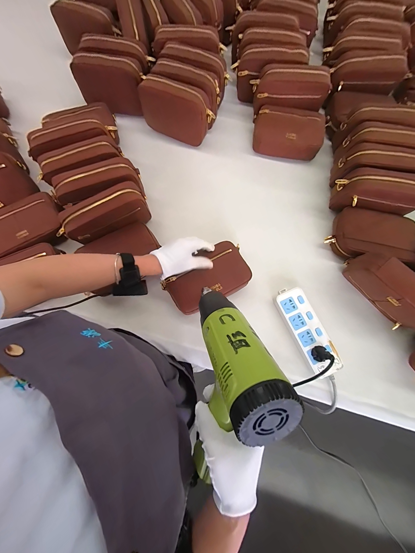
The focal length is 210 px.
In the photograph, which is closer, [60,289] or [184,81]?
[60,289]

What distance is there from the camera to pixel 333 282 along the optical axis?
1.757ft

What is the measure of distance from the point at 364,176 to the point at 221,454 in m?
0.59

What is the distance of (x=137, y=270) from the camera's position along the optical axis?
407 mm

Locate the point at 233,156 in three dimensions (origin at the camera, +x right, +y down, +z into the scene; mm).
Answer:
(79, -363, 625)

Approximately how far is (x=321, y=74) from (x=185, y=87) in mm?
350

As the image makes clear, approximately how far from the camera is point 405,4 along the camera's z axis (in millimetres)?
599

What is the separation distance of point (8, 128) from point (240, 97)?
705 millimetres

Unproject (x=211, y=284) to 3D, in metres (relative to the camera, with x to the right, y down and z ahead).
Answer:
(0.008, 0.017, 0.470)

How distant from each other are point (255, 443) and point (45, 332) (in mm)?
230

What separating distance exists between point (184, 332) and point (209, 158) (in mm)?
505

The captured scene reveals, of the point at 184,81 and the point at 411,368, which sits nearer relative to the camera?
the point at 411,368

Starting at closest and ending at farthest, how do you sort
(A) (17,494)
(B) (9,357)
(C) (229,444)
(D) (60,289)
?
(A) (17,494) < (B) (9,357) < (C) (229,444) < (D) (60,289)

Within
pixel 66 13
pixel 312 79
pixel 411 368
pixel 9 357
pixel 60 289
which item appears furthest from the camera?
pixel 66 13

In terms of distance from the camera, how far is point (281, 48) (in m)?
0.55

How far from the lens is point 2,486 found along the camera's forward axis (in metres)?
0.13

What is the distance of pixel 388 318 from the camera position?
48.6cm

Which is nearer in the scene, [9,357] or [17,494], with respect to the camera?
[17,494]

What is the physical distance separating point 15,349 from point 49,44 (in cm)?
125.9

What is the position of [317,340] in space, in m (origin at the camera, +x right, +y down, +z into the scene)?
(0.251, 0.147, 0.474)

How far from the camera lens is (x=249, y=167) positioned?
614 mm

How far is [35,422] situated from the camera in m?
0.16

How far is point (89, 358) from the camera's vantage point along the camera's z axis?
21.5cm
